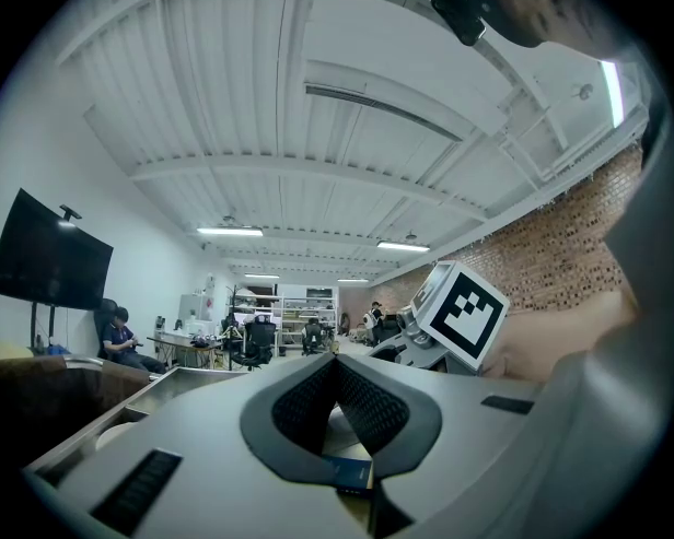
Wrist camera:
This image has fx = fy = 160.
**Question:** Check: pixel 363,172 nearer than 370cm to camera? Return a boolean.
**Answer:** True

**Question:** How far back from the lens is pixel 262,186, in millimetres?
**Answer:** Roughly 2164mm from the viewpoint.

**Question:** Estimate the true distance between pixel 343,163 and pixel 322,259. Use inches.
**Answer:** I'd say 117.4in.

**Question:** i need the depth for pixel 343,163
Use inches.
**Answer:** About 74.5in from the camera.

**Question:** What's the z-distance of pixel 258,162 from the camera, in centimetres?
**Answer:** Maybe 163.4cm.

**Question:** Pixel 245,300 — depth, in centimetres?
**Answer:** Maybe 471.2cm.

